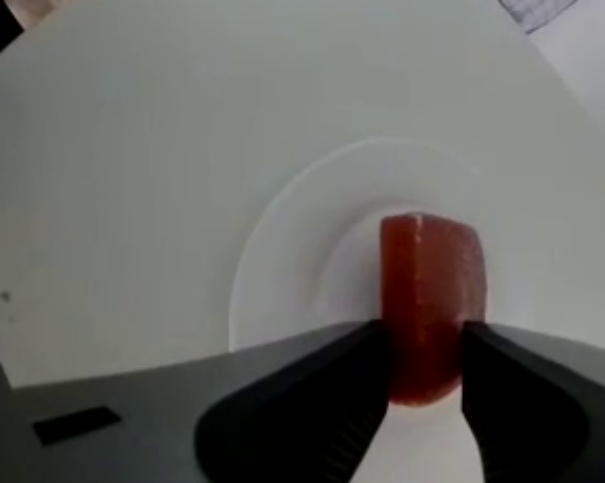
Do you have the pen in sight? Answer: no
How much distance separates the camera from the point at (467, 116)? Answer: around 167 mm
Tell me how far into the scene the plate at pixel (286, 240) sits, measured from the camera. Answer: around 123 mm
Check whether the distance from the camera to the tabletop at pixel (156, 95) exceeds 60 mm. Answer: yes
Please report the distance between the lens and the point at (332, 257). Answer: around 130 mm
